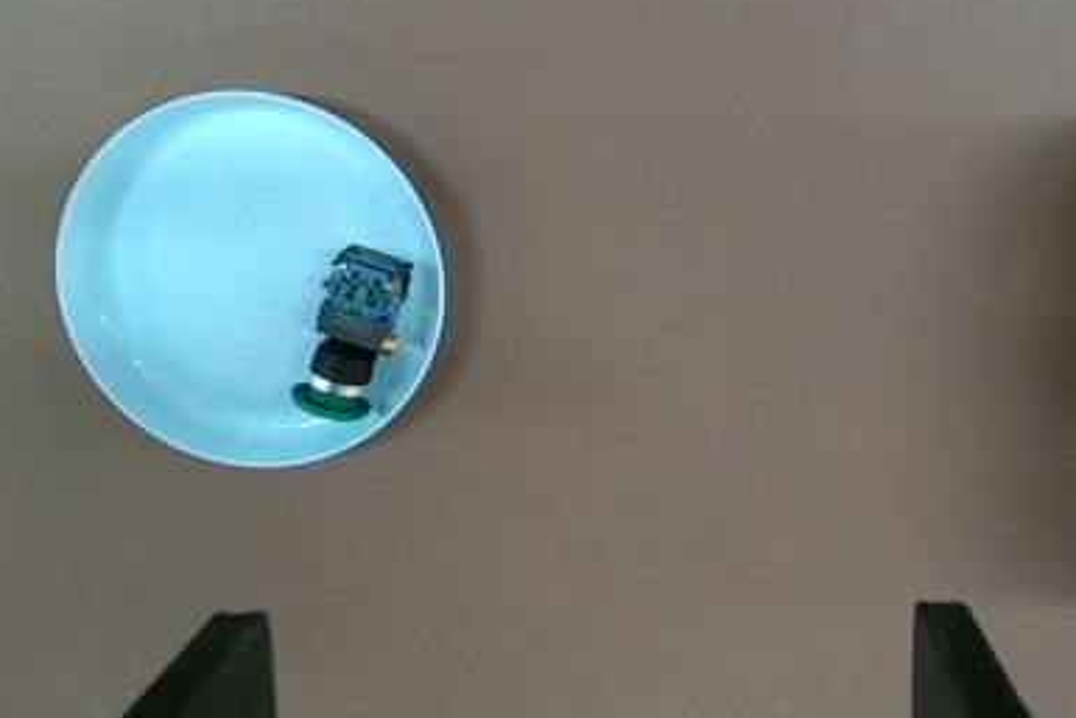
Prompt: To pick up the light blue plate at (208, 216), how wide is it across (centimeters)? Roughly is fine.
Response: 18 cm

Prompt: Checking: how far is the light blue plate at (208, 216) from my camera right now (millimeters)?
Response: 524 mm

